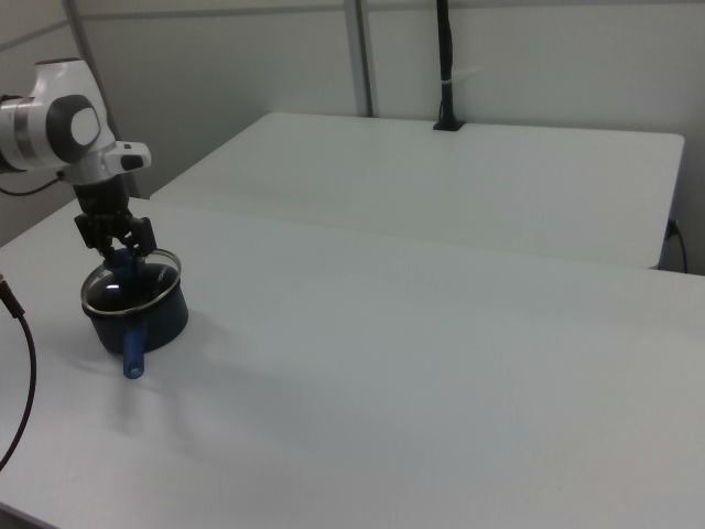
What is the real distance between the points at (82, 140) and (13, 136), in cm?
8.4
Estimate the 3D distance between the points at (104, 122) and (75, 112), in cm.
10.2
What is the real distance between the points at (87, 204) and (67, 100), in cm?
18.4
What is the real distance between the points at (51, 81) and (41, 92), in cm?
2.4
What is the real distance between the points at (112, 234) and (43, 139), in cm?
24.3
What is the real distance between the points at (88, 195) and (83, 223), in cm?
9.7
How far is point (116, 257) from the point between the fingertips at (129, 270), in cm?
3.5
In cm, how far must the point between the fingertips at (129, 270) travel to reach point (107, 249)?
5.0
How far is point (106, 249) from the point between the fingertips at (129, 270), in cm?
5.1
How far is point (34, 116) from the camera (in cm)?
88.2
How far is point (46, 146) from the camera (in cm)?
88.7
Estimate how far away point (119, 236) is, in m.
1.08
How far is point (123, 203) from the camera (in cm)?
106.5
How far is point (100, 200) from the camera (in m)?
1.04
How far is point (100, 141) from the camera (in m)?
1.00
